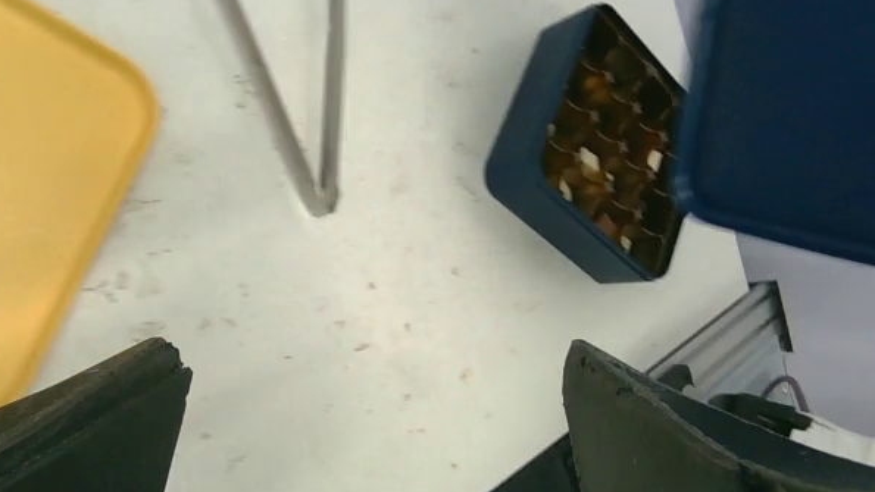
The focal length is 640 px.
[request] From the camera's view, which way, left or right, would the blue lid need to slide to meet the gripper?
[reply] left
[request] Suppose the arm on whichever side of the frame is closer handles the blue lid. Is that the left-side arm?
[reply] no
